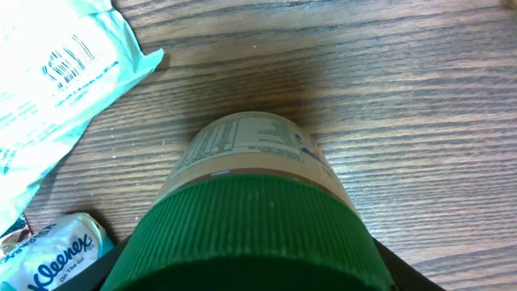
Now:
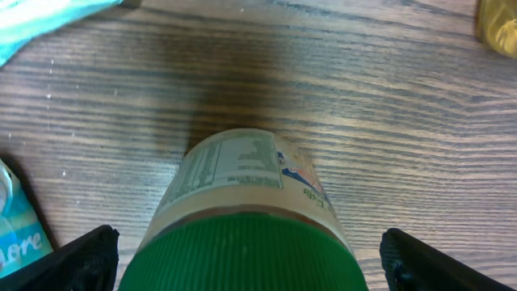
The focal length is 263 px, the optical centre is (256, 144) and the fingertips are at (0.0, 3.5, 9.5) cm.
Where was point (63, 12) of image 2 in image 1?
[114, 91]
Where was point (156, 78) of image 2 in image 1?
[193, 123]
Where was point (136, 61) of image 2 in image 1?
[174, 113]
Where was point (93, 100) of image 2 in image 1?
[147, 152]
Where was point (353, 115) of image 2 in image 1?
[385, 116]
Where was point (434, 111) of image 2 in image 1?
[475, 92]
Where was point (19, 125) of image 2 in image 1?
[97, 184]
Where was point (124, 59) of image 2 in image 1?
[165, 113]
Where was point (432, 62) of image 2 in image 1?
[459, 44]
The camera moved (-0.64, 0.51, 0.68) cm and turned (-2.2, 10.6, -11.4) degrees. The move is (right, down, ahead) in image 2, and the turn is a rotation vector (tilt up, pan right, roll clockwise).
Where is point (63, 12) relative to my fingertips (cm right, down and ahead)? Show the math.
In image 1: (114, 91)
Lens distortion: small
With the camera's turn undone = (114, 91) rotated by (2.2, -10.6, 11.4) degrees = (59, 37)
Shift in y = 37 − 12 = 25 px
Pixels from centre = 37 − 144 = -107 px
Depth = (focal length × move down − pixels from centre × move ahead) ÷ shift = (263 × 0.51 − (-107) × 0.68) ÷ 25 = (134.13 − (-72.76)) ÷ 25 = 206.89 ÷ 25 = 8.3 cm
Right of the camera = (x − centre x) × depth ÷ focal length = (63 − 256) × 8.3 ÷ 263 = -6.1 cm
Down from the camera = (y − centre y) × depth ÷ focal length = (12 − 144) × 8.3 ÷ 263 = -4.2 cm
From the fingertips = (right, down, depth) − fingertips = (-6.1, -4.2, 8.3) − (0.0, 3.5, 9.5) = (-6.1, -7.7, -1.2) cm
Would the fingertips close on that exact spot? no
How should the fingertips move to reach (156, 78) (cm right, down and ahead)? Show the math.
In image 1: (193, 123)
Lens distortion: small
With the camera's turn undone = (193, 123) rotated by (2.2, -10.6, 11.4) degrees = (145, 93)
Shift in y = 93 − 78 = 15 px
Pixels from centre = 93 − 144 = -51 px
Depth = (focal length × move down − pixels from centre × move ahead) ÷ shift = (263 × 0.51 − (-51) × 0.68) ÷ 15 = (134.13 − (-34.68)) ÷ 15 = 168.81 ÷ 15 = 11.3 cm
Right of the camera = (x − centre x) × depth ÷ focal length = (156 − 256) × 11.3 ÷ 263 = -4.3 cm
Down from the camera = (y − centre y) × depth ÷ focal length = (78 − 144) × 11.3 ÷ 263 = -2.8 cm
From the fingertips = (right, down, depth) − fingertips = (-4.3, -2.8, 11.3) − (0.0, 3.5, 9.5) = (-4.3, -6.3, 1.8) cm
Would the fingertips close on that exact spot? no
